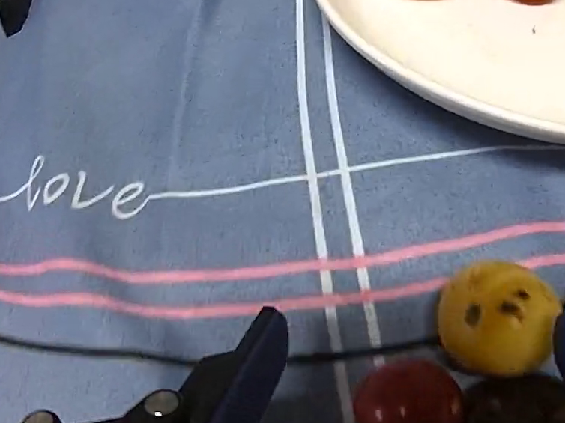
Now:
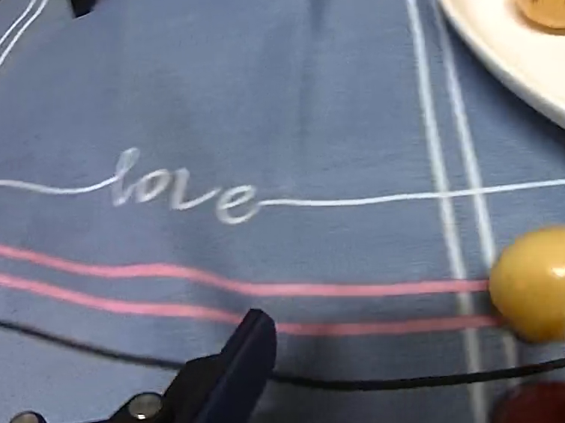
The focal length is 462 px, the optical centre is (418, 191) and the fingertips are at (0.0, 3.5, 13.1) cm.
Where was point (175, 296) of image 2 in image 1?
[73, 287]
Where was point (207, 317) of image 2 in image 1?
[96, 304]
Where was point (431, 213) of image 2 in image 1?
[301, 195]
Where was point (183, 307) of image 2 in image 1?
[79, 296]
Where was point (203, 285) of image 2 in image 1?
[95, 276]
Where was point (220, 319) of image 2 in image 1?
[108, 306]
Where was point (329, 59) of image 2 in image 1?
[218, 54]
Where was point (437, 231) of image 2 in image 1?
[305, 213]
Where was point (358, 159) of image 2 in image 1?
[236, 148]
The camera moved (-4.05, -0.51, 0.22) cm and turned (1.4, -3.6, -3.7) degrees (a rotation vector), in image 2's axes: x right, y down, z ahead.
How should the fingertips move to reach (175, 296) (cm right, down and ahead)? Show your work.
Same point in image 1: (73, 287)
Lens distortion: too large to triangulate
Depth ≈ 14.4 cm
Right of the camera ≈ -8.6 cm
Down from the camera ≈ 3.7 cm
Offset = (right, down, depth) − fingertips = (-8.6, 3.7, 14.4) − (0.0, 3.5, 13.1) = (-8.6, 0.2, 1.3) cm
Would closing now pinch that exact spot? no
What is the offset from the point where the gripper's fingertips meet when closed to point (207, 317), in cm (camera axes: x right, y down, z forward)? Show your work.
Same point in image 1: (96, 304)
Lens distortion: too large to triangulate
Depth ≈ 14.1 cm
Right of the camera ≈ -7.2 cm
Down from the camera ≈ 4.3 cm
Offset = (right, down, depth) − fingertips = (-7.2, 4.3, 14.1) − (0.0, 3.5, 13.1) = (-7.2, 0.8, 1.0) cm
Would closing now pinch that exact spot? no
